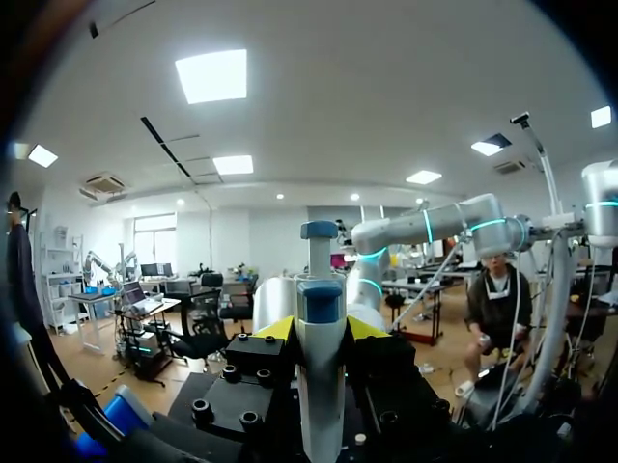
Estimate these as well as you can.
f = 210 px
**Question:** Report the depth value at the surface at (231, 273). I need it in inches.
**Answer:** Around 167 inches.

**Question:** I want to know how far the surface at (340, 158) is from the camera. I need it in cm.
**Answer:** Around 311 centimeters.

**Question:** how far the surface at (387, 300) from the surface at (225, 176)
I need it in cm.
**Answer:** Around 398 centimeters.

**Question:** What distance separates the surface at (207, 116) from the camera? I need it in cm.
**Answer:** Around 161 centimeters.

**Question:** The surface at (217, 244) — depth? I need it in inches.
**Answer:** Around 188 inches.

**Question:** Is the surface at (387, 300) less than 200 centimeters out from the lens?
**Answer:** No.

